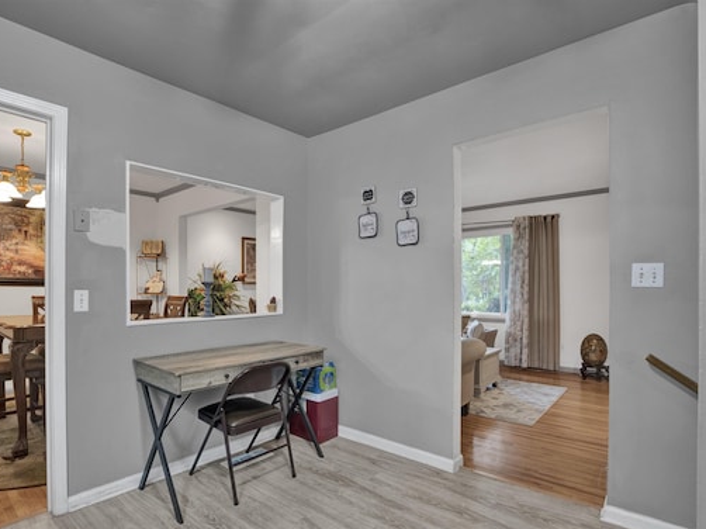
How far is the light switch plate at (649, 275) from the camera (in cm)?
200.4
